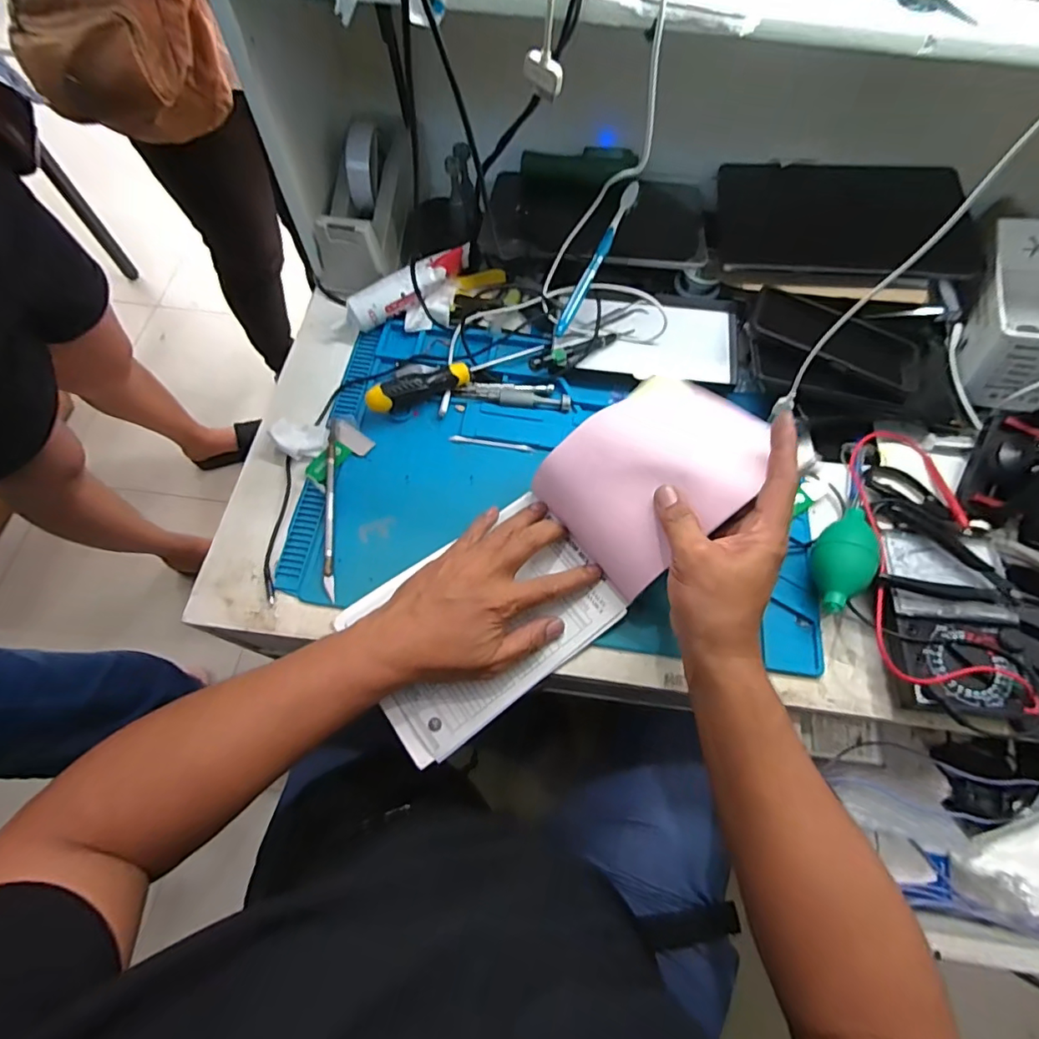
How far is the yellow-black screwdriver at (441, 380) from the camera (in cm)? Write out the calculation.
Edges: (373, 412), (541, 346)
Actual size parallel to the image plane ~ 18.4 cm
Size in the image = sqrt((541 - 373)**2 + (412 - 346)**2) = 180 px
Focal length ~ 510 px
Depth = focal length * actual size / size in the image = 510 * 18.4 / 180 = 52.1 cm
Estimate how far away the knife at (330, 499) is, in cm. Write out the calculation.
Edges: (330, 421), (328, 598)
Actual size parallel to the image plane ~ 16.5 cm
Size in the image = sqrt((330 - 328)**2 + (598 - 421)**2) = 177 px
Depth = focal length * actual size / size in the image = 510 * 16.5 / 177 = 47.5 cm
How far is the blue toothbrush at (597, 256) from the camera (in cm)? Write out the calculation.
Edges: (637, 181), (553, 345)
Actual size parallel to the image plane ~ 19.1 cm
Size in the image = sqrt((637 - 553)**2 + (345 - 181)**2) = 184 px
Depth = focal length * actual size / size in the image = 510 * 19.1 / 184 = 52.9 cm
